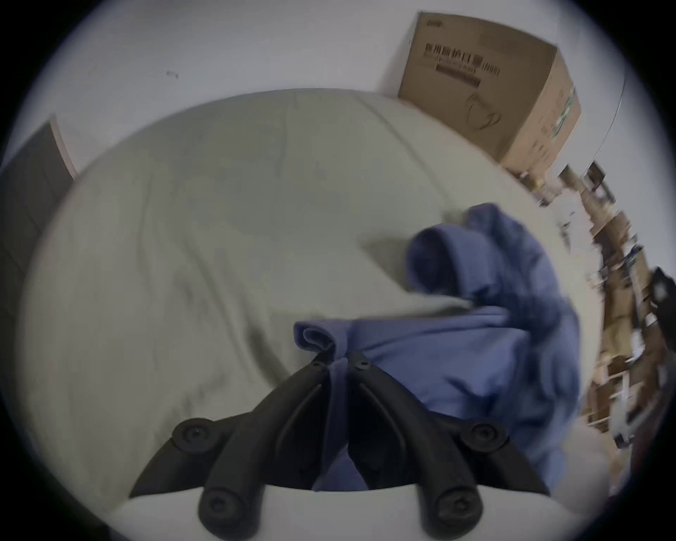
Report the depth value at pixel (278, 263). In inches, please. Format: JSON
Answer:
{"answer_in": 5.8}
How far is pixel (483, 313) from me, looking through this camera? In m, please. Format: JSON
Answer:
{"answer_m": 0.132}
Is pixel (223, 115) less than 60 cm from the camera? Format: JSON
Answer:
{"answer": true}
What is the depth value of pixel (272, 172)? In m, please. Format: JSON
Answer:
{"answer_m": 0.208}
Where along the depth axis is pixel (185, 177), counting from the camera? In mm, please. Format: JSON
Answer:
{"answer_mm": 196}
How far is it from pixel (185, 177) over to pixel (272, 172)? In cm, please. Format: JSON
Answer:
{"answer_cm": 12.7}
